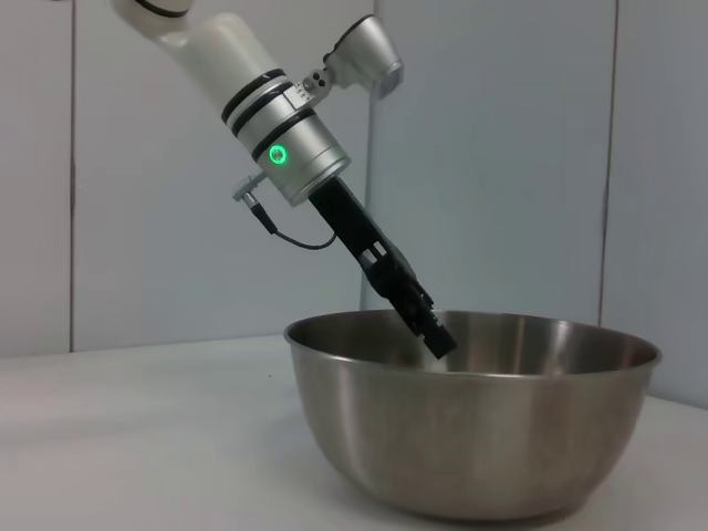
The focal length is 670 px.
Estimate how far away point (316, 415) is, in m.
0.393
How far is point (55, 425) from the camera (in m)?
0.534
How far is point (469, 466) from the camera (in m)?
0.351
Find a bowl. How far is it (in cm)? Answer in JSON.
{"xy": [507, 428], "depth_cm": 33.8}
